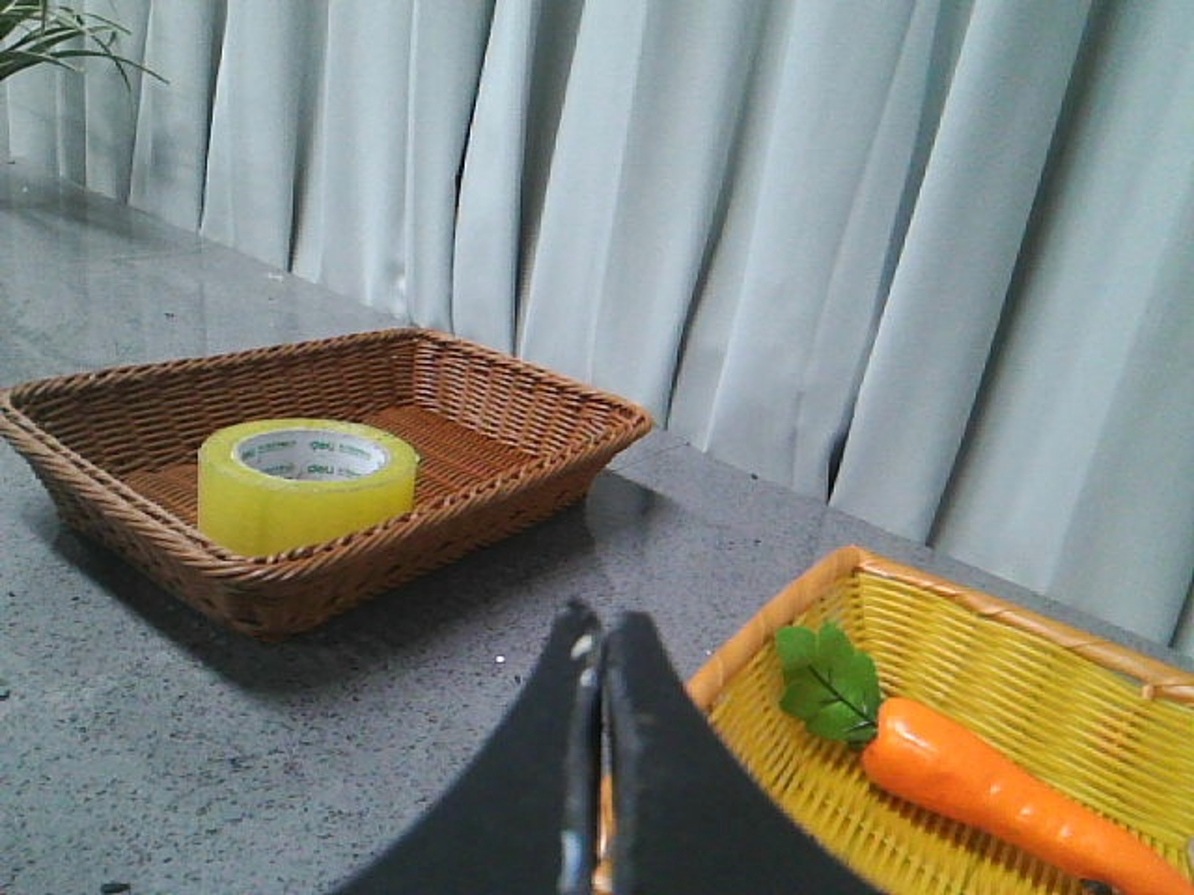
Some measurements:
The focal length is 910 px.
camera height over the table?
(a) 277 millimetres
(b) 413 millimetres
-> (a)
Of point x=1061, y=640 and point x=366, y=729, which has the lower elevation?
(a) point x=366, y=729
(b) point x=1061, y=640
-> (a)
